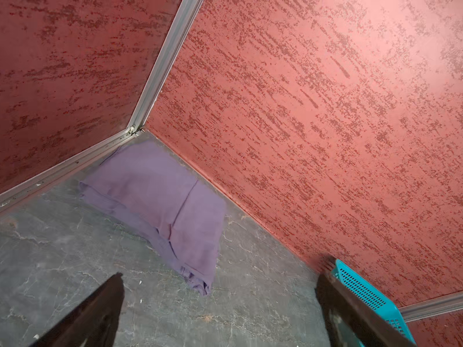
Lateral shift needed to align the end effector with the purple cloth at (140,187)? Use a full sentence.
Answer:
Taken left-right from the claw, the purple cloth at (140,187) is located 185 mm to the left.
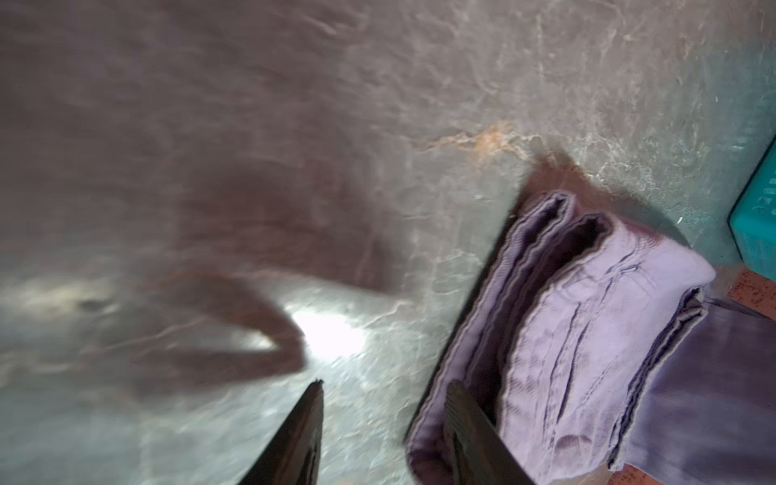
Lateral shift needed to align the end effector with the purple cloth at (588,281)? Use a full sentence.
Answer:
Taken left-right from the claw, the purple cloth at (588,281) is located 100 mm to the right.
